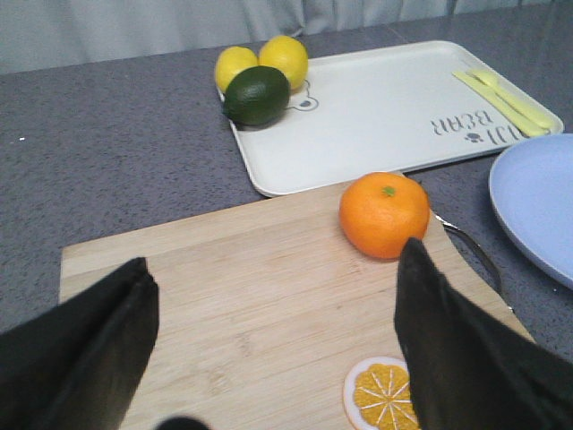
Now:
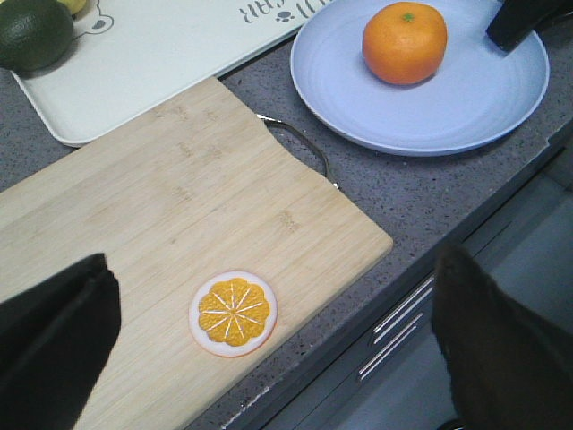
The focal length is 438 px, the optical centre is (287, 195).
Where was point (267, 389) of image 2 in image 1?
out of view
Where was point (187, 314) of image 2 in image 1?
[341, 383]
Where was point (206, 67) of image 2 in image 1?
[392, 162]
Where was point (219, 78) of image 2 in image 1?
[404, 174]
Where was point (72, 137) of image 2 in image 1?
[267, 187]
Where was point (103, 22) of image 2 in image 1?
[309, 103]
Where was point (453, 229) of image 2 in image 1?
out of view
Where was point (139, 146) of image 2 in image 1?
[322, 211]
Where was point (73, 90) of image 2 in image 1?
[273, 149]
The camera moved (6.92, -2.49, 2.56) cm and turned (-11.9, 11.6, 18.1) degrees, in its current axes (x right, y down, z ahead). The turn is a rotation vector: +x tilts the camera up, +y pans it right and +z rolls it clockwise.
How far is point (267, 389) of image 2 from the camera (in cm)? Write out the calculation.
In image 1: out of view, so can't triangulate
Depth by eye ≈ 28.2 cm
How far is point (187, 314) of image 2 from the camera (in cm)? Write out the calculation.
In image 1: (341, 383)
Lens distortion: small
With the camera's turn undone = (341, 383) rotated by (11.9, -11.6, -18.1) degrees = (291, 272)
Disparity in x = 291 - 187 = 104 px
Pixels from centre = 291 - 287 = 4 px
Depth = (focal length × move right - pixels from centre × move ahead) / disparity = (438 × 6.92 - 4 × 2.56) / 104 = (3030.96 - 10.24) / 104 = 3020.72 / 104 = 29.0 cm
